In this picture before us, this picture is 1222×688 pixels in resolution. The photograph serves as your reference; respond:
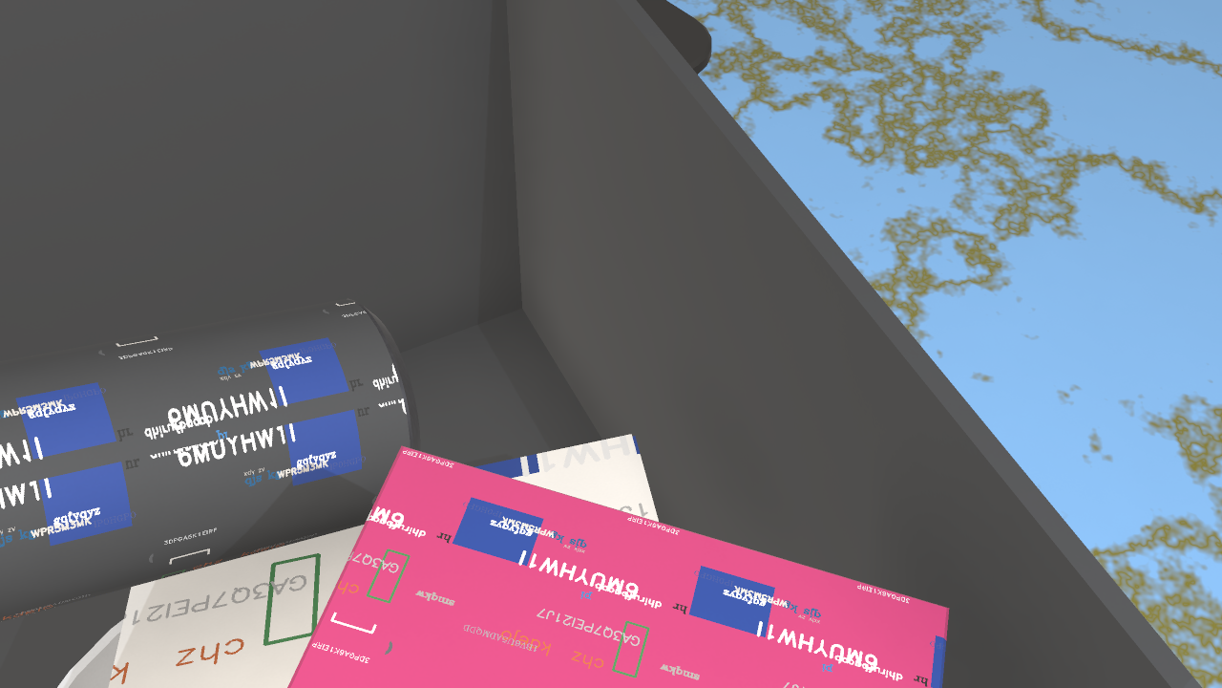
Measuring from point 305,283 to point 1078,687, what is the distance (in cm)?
33.6

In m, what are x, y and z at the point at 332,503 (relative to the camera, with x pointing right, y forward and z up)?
(-0.076, 0.389, -0.044)

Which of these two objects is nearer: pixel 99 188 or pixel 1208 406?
pixel 99 188

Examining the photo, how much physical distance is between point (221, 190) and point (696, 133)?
0.626 ft

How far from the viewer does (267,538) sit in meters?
0.386

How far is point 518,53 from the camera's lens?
495mm

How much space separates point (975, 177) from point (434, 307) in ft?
0.879

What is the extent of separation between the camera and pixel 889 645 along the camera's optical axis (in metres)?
0.308

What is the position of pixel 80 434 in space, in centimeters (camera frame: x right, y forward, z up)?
(-13.1, 35.1, -2.2)

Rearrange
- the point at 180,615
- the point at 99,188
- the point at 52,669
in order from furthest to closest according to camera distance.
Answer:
1. the point at 52,669
2. the point at 99,188
3. the point at 180,615

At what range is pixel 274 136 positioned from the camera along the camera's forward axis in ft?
1.582

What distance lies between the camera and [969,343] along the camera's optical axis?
60.7 cm

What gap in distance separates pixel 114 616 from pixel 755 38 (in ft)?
1.390

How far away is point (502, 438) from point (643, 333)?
0.115 meters

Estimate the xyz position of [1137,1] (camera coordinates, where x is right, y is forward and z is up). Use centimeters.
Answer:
(28.2, 75.9, 18.3)

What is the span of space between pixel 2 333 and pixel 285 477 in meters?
0.171

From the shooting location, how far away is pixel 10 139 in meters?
0.436

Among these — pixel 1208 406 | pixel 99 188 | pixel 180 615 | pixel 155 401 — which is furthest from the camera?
pixel 1208 406

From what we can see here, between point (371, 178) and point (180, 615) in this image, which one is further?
point (371, 178)

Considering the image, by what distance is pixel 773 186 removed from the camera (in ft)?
1.157

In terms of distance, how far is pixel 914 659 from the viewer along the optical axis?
30.7 centimetres

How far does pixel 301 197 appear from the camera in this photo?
0.508 m
